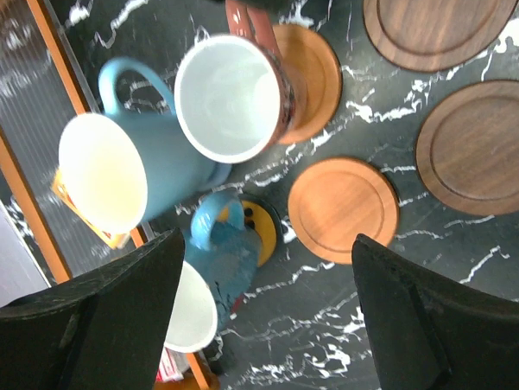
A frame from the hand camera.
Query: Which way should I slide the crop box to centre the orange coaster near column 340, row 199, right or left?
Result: right
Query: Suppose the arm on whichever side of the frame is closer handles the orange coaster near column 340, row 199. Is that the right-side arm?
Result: yes
